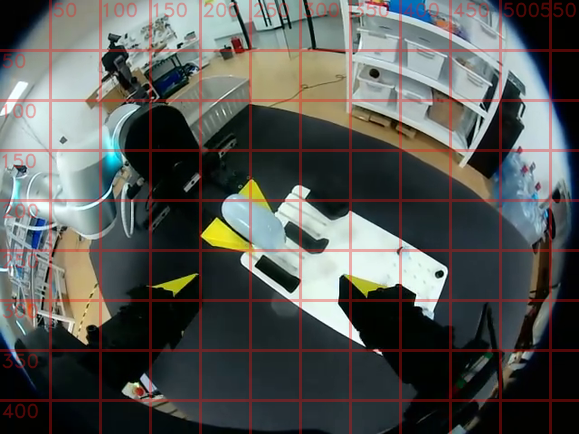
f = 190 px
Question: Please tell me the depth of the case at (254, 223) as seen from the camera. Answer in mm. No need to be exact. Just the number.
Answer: 122

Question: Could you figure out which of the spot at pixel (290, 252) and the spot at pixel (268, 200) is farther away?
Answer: spot at pixel (268, 200)

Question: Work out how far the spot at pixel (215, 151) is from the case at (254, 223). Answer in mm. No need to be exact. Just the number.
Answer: 106

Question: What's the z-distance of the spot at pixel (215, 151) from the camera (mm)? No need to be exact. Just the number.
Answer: 184

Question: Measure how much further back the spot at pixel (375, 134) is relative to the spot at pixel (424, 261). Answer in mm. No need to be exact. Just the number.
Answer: 1094

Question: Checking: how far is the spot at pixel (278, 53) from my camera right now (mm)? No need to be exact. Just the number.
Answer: 2571

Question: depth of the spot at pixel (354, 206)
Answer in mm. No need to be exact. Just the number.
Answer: 285

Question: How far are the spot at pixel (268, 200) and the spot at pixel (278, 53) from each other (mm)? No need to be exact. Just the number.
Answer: 3588

